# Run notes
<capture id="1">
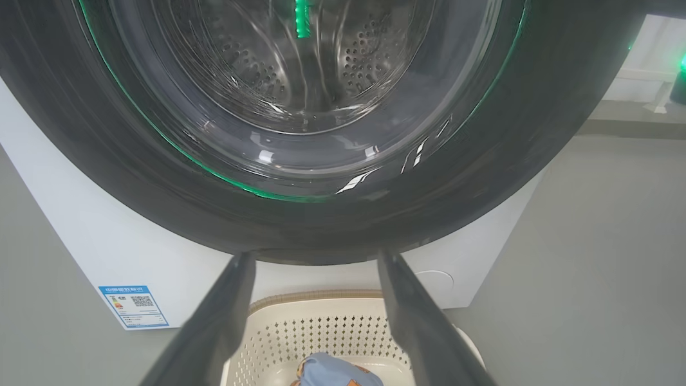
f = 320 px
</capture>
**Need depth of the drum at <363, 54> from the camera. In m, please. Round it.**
About 0.34 m.

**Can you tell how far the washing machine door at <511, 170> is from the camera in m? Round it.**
About 0.32 m.

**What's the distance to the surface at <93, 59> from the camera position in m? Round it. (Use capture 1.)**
About 0.25 m.

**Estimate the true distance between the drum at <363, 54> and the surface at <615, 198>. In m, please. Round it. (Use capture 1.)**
About 0.99 m.

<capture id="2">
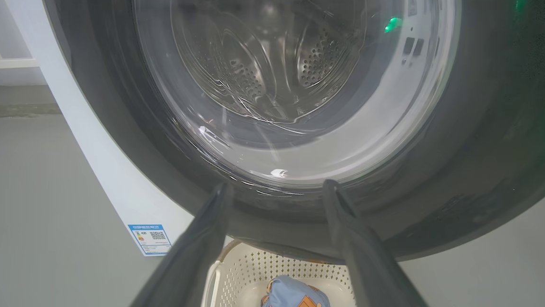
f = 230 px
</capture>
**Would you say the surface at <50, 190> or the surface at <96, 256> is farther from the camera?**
The surface at <50, 190>.

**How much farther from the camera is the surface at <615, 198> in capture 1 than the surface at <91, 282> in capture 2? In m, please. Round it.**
0.44 m.

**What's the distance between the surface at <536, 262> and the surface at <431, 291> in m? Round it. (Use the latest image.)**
About 0.32 m.

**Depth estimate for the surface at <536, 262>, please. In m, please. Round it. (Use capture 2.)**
About 0.51 m.

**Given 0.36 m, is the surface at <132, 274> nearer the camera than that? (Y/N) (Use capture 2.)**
N.

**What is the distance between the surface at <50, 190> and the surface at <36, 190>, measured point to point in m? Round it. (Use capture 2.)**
About 0.05 m.

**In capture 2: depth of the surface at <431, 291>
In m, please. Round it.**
About 0.47 m.

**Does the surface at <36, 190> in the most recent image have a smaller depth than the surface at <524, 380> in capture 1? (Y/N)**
N.

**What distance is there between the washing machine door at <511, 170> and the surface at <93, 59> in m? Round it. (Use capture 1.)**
About 0.38 m.

